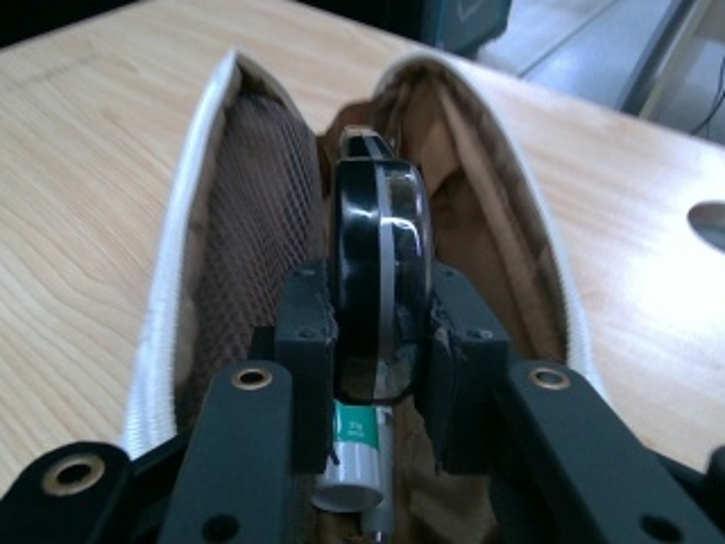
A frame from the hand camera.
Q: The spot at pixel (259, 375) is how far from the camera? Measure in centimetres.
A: 7.1 centimetres
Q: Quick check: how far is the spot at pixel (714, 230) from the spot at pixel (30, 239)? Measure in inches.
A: 15.7 inches
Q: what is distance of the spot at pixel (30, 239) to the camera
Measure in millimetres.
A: 264 millimetres
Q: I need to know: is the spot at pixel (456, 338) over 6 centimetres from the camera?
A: yes
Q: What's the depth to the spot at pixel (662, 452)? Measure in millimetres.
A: 203 millimetres
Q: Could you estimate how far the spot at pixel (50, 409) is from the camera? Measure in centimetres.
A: 20.0 centimetres
